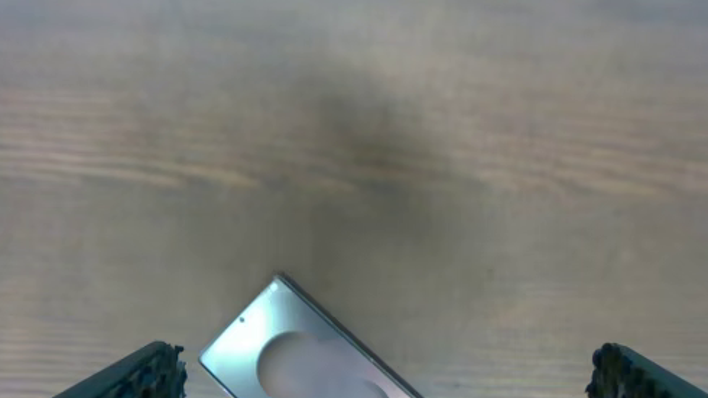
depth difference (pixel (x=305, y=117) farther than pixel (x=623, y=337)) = 66 mm.
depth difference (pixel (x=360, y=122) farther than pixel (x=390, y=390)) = 90 mm.
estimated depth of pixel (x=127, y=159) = 380 mm.
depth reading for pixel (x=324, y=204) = 369 mm.
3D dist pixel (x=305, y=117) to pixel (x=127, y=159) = 142 mm.
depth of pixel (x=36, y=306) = 336 mm.
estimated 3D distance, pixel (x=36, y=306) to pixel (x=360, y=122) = 269 mm.
